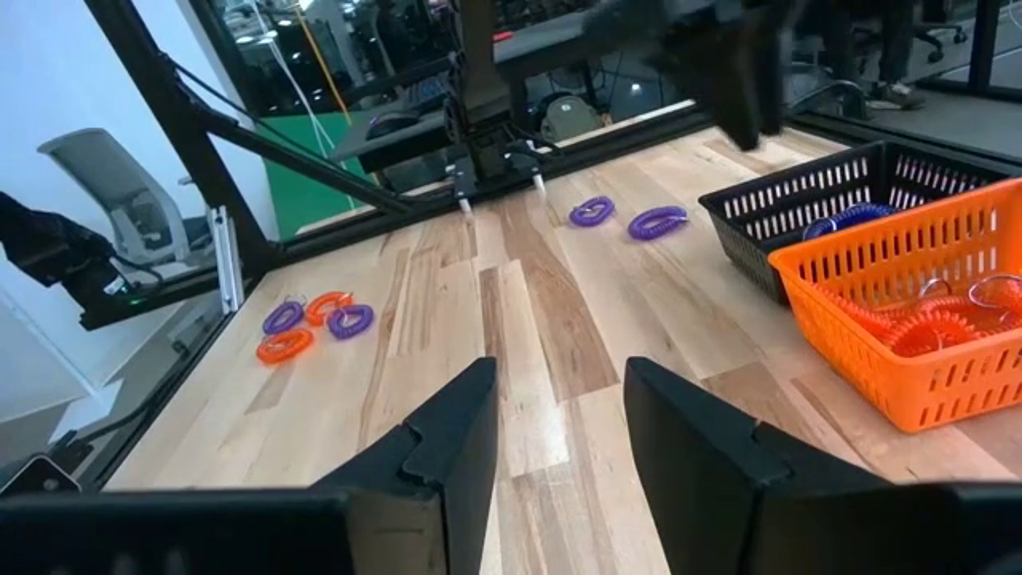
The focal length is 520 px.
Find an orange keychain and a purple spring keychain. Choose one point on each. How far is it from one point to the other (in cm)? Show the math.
Orange keychain: at (331, 301), depth ≈ 56.8 cm
Purple spring keychain: at (591, 214), depth ≈ 56.6 cm
Offset across the image ≈ 29.9 cm
Depth offset = 56.8 − 56.6 = 0.2 cm
Distance = √(offset across the image² + depth offset²) = √(29.9² + 0.2²) = 29.9 cm
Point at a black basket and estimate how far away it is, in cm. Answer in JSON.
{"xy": [899, 176], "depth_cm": 38.6}
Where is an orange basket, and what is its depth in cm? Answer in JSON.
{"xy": [952, 240], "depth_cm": 30.3}
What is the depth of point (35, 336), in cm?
249.2
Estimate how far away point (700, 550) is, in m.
0.073
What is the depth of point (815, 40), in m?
2.680
